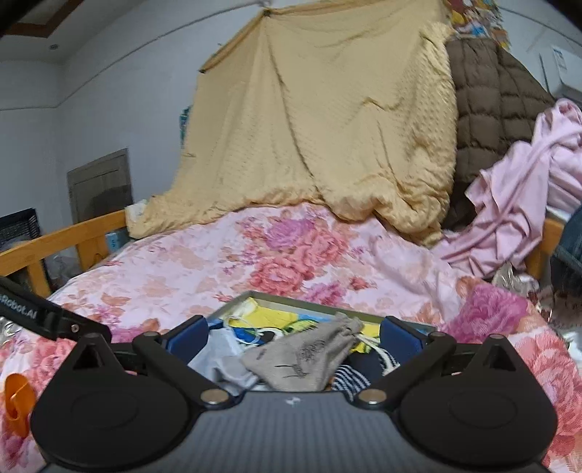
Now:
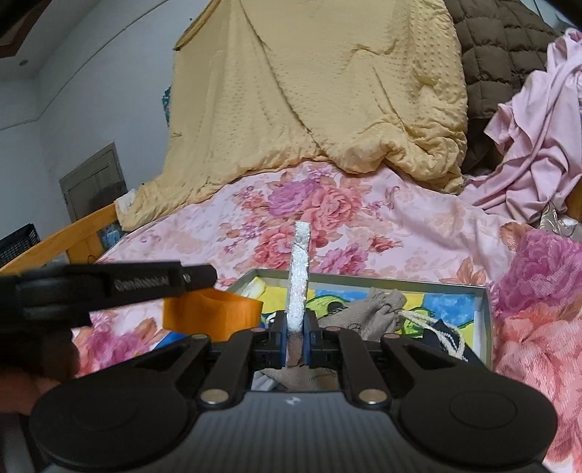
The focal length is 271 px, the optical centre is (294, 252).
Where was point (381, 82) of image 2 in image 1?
[383, 137]
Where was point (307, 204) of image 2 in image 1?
[300, 242]
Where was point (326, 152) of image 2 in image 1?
[323, 197]
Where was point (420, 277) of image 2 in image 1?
[386, 313]
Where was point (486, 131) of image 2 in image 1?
[466, 194]
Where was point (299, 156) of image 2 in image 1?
[300, 197]
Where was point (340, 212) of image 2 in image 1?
[328, 252]
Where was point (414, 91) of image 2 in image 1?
[410, 150]
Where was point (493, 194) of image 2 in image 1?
[460, 250]
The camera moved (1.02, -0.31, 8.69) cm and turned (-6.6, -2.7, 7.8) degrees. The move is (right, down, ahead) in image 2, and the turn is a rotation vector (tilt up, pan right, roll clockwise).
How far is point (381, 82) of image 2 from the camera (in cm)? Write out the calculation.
Same point in image 1: (383, 137)
Lens distortion: too large to triangulate
Depth ≈ 68.7 cm
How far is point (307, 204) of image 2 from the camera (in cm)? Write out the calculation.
Same point in image 1: (300, 242)
Lens distortion: small
Without the rotation = (300, 242) rotated by (6.6, 2.7, -7.8) degrees = (309, 209)
Disparity in y = 209 - 204 = 5 px, too small to triangulate
Depth ≈ 60.6 cm
